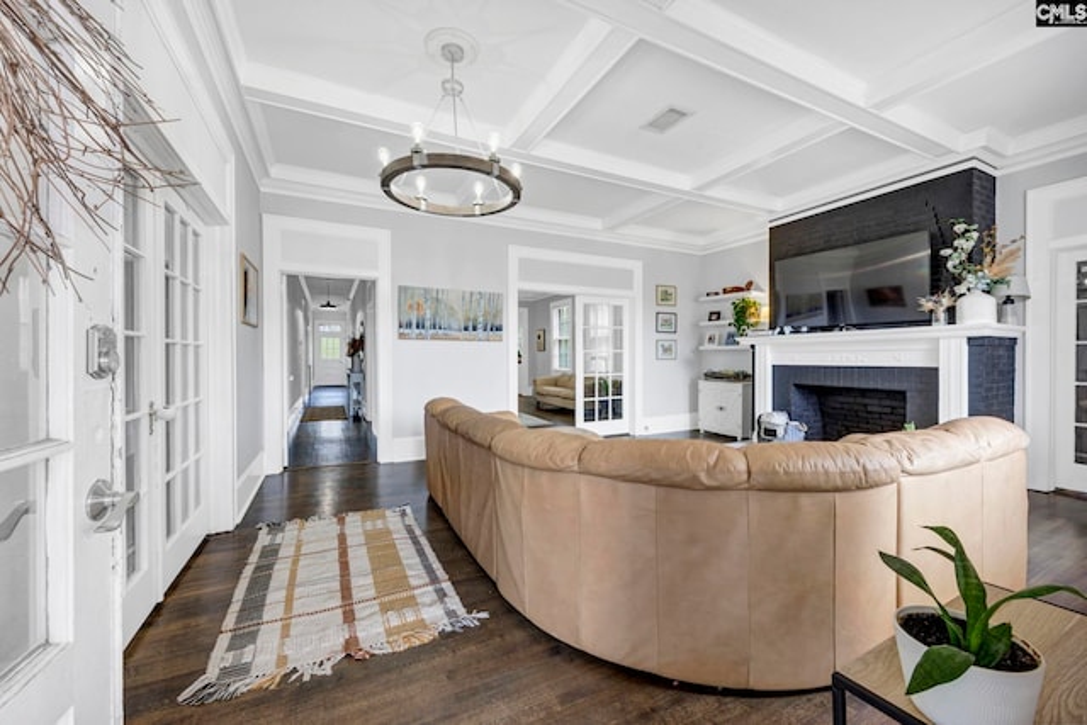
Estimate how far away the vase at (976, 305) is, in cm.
364.9
